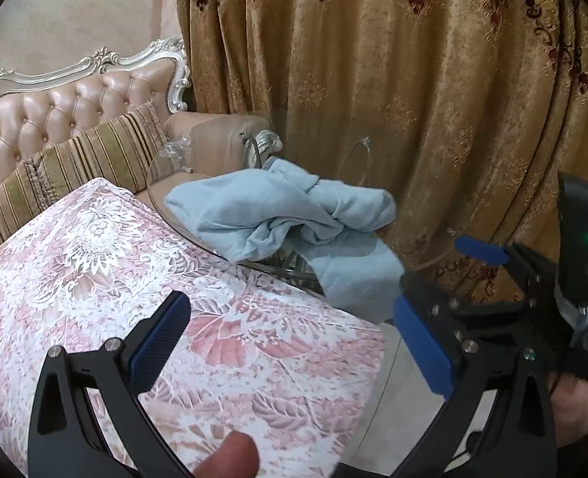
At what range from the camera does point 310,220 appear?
0.268 m

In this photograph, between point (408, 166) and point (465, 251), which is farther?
point (408, 166)

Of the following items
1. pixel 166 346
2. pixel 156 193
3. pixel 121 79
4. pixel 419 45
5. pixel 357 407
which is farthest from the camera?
pixel 121 79

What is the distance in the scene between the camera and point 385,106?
712 millimetres

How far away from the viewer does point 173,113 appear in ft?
3.165

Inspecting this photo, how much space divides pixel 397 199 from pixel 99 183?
0.979 meters

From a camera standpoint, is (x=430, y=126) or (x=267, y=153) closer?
(x=430, y=126)

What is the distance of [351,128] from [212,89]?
25.13 inches

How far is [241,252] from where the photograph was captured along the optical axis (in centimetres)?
26.1

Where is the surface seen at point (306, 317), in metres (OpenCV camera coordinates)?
(0.014, 0.090, 0.270)

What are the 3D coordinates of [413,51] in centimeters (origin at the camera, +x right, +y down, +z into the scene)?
(36.9, -56.6, 51.5)

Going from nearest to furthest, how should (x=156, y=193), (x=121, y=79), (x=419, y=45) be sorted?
(x=156, y=193) < (x=419, y=45) < (x=121, y=79)

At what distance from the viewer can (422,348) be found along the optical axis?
8.0 centimetres

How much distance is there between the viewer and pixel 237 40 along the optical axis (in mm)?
702

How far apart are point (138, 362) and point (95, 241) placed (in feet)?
1.197

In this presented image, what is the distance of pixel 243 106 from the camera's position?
909 mm

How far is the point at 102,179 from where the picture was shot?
0.448m

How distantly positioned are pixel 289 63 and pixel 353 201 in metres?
0.794

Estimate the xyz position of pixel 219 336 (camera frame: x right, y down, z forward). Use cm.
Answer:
(-8.0, 10.5, 23.9)

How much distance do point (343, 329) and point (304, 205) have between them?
146mm

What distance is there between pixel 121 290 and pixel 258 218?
0.680 ft

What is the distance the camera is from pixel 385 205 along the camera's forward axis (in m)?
0.296

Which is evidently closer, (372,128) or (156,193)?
(156,193)
